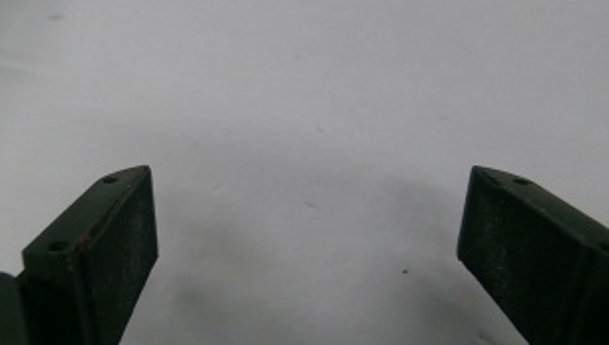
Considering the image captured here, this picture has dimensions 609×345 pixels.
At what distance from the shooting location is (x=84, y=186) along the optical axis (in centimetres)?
12.2

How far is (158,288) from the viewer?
10.8cm

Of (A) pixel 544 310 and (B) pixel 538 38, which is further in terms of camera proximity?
(B) pixel 538 38

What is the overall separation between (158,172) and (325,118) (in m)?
0.054

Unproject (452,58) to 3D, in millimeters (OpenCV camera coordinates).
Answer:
(51, -40, 155)

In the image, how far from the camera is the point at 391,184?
5.03 inches

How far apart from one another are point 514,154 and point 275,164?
72 mm

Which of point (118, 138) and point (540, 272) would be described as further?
point (118, 138)

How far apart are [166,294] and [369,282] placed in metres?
0.052

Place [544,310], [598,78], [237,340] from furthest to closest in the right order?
1. [598,78]
2. [237,340]
3. [544,310]

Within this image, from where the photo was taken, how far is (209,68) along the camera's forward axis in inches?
5.80

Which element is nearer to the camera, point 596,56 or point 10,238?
point 10,238

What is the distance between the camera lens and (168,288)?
0.108 meters

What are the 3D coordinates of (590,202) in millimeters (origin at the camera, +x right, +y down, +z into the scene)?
(81, 9, 129)

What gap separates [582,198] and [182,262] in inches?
4.48

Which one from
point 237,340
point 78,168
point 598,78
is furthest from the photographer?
point 598,78

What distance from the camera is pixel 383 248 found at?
0.117 meters

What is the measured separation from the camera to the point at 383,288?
0.366 feet

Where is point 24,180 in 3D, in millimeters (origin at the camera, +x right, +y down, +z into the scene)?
(-83, 2, 122)

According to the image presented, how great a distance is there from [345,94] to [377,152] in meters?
0.024

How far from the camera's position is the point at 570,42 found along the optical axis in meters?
0.162

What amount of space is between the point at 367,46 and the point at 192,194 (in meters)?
0.082

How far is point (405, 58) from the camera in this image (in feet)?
0.506
